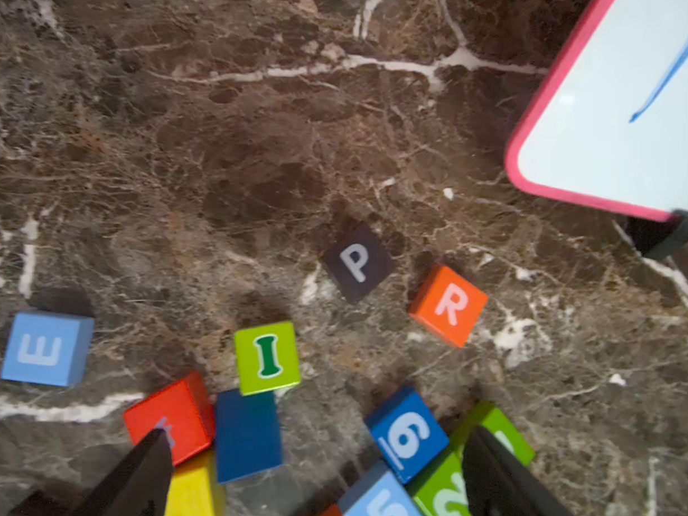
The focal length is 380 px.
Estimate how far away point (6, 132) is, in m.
0.209
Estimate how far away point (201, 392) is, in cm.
18.4
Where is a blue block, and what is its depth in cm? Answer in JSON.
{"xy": [46, 354], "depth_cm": 17.7}
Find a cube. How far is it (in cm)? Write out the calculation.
Pixel: (408, 434)
Opposite edges: (382, 450), (433, 416)
Apparent size = sqrt((433 - 382)^2 + (450 - 416)^2) = 61 px
Actual size ≈ 2.9 cm
Distance from the camera = focal length * actual size / apparent size = 380 * 2.9 / 61 = 18.1 cm
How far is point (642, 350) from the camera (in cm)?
21.8
